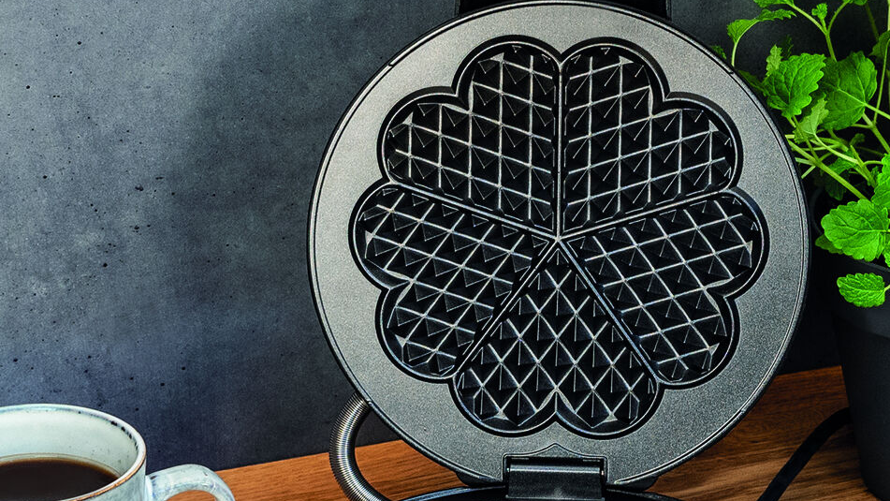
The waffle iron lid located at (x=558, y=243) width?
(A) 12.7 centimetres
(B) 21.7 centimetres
B

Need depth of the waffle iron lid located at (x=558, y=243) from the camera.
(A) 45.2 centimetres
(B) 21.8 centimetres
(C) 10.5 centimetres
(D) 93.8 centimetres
D

